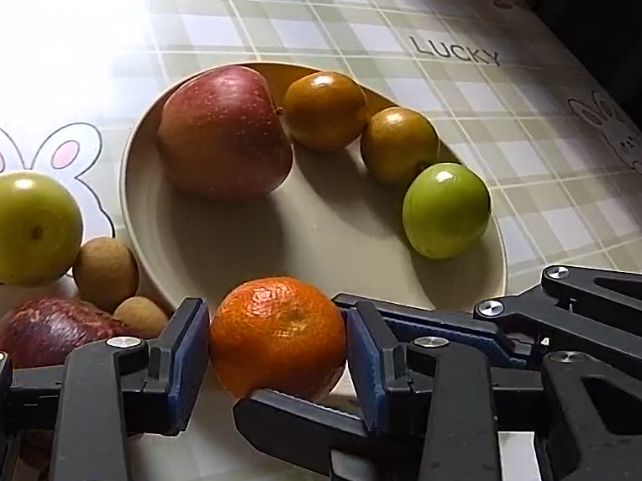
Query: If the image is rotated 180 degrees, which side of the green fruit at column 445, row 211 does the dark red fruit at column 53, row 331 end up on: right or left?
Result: right
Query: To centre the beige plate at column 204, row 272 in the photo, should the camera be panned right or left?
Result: left
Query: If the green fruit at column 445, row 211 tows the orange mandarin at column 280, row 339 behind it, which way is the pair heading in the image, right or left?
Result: right
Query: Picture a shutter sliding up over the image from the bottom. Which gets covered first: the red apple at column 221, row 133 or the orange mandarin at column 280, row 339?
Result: the orange mandarin
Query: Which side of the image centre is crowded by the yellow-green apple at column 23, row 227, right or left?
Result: left
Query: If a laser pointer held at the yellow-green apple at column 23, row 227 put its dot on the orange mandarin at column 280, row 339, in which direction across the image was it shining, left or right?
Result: right
